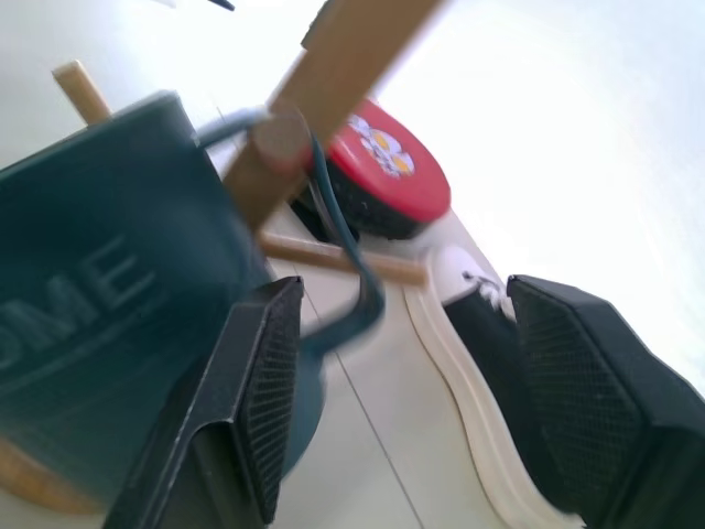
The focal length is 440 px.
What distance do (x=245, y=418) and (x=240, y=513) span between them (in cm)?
1.7

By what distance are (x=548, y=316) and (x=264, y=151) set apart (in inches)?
3.08

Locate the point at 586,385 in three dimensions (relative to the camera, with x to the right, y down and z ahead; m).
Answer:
(0.038, 0.019, 0.069)

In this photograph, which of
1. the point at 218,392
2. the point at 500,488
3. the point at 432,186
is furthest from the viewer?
the point at 432,186

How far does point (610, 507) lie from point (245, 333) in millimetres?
61

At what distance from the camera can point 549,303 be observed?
0.259 ft

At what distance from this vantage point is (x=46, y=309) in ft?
0.269

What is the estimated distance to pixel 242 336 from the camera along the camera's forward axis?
0.228 ft

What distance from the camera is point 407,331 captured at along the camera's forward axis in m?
0.358

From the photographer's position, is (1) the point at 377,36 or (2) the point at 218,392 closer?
(2) the point at 218,392

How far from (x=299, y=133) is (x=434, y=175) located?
0.341m

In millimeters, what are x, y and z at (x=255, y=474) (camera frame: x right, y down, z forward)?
(-14, 32, 65)

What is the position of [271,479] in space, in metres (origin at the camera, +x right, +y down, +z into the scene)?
(-0.012, 0.036, 0.071)

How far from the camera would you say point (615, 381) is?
2.45 inches

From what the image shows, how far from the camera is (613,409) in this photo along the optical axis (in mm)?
63

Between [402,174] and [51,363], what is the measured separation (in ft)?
1.083

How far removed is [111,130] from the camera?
0.081 m

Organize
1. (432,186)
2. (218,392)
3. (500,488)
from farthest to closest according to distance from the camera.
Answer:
(432,186)
(500,488)
(218,392)

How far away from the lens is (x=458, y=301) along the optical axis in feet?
1.104

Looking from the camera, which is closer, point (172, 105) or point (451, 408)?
point (172, 105)

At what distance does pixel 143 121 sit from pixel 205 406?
58mm

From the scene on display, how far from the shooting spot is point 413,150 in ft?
1.423
